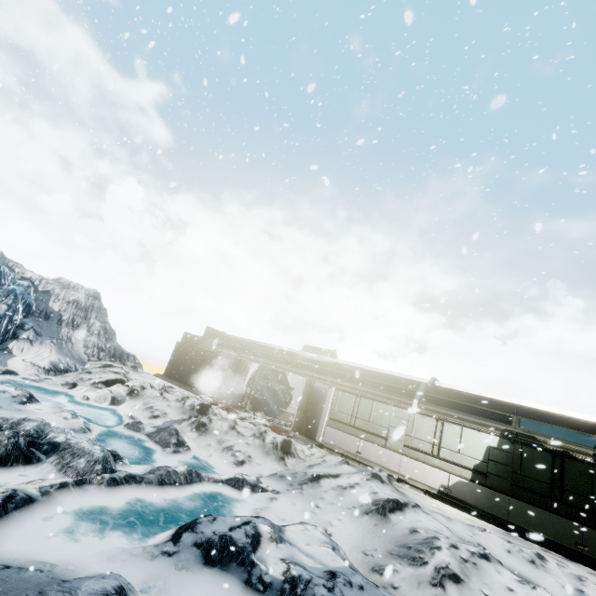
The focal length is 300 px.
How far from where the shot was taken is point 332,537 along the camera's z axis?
7297 millimetres

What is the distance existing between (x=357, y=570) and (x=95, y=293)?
82.3 ft

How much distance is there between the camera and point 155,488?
7.25 m

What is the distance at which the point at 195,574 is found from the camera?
15.9 ft

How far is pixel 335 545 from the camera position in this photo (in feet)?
22.9

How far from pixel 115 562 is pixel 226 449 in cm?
668

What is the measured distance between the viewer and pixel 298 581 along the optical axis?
506 centimetres

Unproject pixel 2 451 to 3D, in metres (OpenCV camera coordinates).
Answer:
(-6.08, 3.15, 6.12)

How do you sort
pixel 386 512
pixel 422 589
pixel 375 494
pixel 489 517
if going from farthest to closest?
pixel 489 517 > pixel 375 494 > pixel 386 512 > pixel 422 589

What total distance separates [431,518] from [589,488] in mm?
5298

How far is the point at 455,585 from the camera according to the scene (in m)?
5.98

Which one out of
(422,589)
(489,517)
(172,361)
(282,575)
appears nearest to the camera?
(282,575)

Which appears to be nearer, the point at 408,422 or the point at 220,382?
the point at 408,422

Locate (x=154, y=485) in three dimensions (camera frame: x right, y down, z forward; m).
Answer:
(-3.52, 4.59, 7.30)

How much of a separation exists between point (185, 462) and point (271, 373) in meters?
18.0

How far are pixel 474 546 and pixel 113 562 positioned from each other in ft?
25.3

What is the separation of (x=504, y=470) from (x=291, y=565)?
891cm

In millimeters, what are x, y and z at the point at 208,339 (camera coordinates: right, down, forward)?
(-7016, 3235, 23266)

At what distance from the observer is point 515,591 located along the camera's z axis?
19.7 feet

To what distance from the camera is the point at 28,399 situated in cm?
1033

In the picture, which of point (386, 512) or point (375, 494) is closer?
point (386, 512)

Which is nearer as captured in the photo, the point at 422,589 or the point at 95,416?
the point at 422,589

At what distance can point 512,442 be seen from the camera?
415 inches
